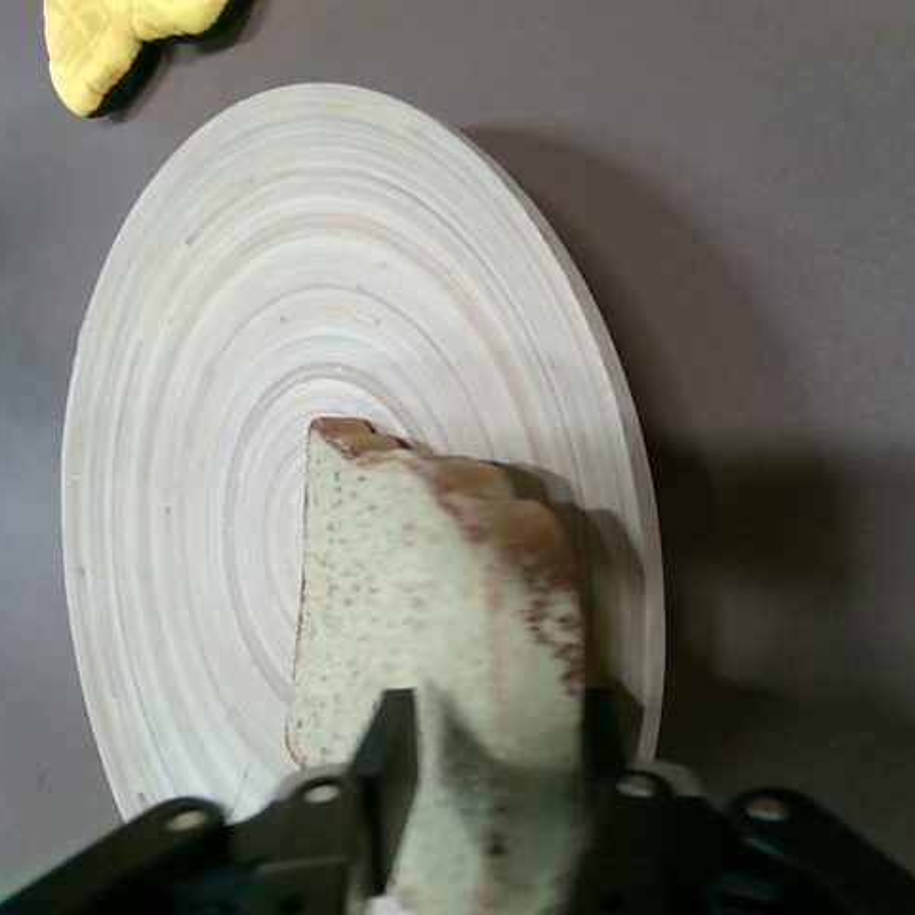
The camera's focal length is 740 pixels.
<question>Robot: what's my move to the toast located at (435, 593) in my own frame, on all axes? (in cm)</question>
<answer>To get to the toast located at (435, 593): 1.3 centimeters to the left, 3.1 centimeters up and 0.1 centimeters back.</answer>
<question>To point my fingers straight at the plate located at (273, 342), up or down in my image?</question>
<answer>Head up to aim at the plate located at (273, 342).</answer>
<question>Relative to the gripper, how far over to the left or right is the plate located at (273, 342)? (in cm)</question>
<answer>My estimate is 8.8 centimeters to the left.</answer>
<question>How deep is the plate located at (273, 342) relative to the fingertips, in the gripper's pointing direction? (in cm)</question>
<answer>About 11.9 centimeters, forward only.</answer>
